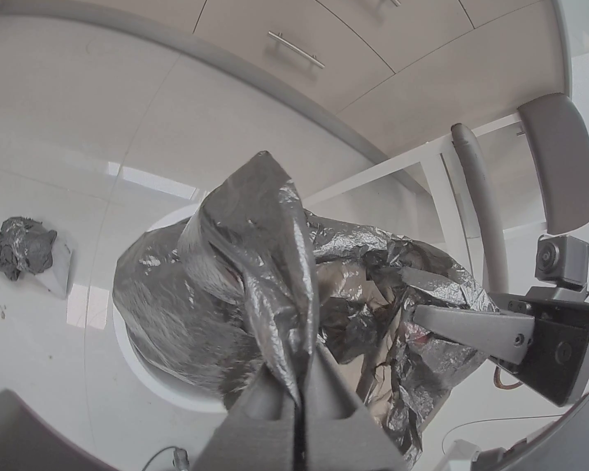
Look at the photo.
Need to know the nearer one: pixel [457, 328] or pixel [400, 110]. Pixel [457, 328].
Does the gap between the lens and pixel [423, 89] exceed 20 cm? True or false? True
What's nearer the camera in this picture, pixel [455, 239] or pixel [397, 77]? Pixel [455, 239] is closest.
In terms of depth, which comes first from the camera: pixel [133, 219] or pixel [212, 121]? Pixel [133, 219] is closer.
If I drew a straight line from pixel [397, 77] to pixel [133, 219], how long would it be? Roughly 68.8 cm.
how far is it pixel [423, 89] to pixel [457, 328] roughly 61.5 cm
